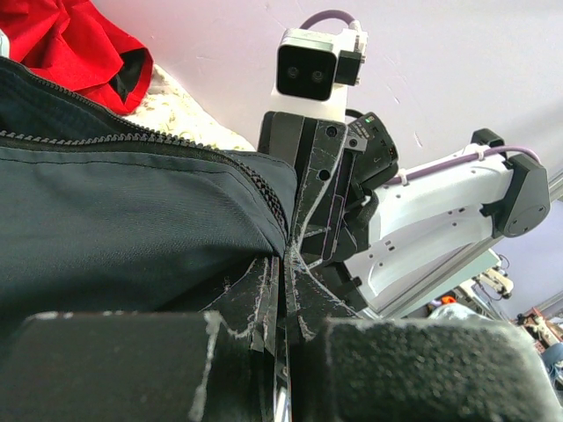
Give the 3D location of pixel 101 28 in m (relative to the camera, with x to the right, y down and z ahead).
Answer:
(-0.337, -0.348, 0.637)

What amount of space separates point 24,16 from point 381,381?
63.9cm

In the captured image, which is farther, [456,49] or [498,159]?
[456,49]

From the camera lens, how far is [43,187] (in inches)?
5.43

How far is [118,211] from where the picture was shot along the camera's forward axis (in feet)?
0.430

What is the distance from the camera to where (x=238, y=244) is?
128 millimetres

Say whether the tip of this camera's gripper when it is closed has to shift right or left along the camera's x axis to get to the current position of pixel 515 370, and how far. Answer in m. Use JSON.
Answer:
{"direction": "right", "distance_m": 0.021}

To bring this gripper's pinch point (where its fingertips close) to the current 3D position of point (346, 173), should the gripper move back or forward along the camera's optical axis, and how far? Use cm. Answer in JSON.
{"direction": "forward", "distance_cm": 11.3}

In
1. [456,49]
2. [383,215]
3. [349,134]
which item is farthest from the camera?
[456,49]

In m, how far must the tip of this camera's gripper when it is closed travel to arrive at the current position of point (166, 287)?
0.049

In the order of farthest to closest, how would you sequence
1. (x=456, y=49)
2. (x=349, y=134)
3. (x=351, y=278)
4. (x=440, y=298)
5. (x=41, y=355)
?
(x=440, y=298)
(x=456, y=49)
(x=351, y=278)
(x=349, y=134)
(x=41, y=355)

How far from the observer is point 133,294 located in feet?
0.410

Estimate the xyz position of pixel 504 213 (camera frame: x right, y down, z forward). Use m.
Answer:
(0.273, -0.002, 0.418)

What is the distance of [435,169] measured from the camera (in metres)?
0.395

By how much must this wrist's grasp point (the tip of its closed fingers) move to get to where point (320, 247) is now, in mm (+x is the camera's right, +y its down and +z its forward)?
(28, 6, 104)

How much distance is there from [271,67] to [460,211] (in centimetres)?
46.3

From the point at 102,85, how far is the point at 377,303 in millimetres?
746

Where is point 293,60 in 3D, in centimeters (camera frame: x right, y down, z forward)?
(0.8, -10.7, 23.7)

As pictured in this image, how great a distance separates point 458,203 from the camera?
0.404 meters

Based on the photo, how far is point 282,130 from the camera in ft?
0.782

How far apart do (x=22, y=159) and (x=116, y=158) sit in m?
0.039

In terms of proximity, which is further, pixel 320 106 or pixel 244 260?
pixel 320 106

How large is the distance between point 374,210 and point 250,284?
286mm

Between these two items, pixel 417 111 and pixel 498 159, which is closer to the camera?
pixel 498 159

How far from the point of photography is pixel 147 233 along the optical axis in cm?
12.5

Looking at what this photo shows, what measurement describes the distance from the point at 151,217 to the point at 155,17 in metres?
0.733

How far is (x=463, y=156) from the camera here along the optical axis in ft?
1.312
